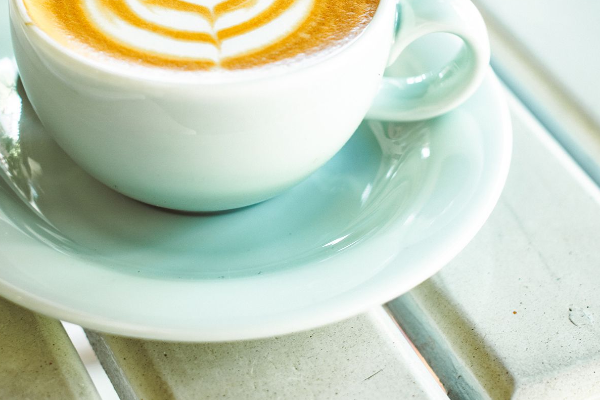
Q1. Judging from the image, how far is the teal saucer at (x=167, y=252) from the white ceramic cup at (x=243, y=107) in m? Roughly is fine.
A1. Approx. 0.05 m.

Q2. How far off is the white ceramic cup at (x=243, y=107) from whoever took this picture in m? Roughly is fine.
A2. Approx. 0.33 m.

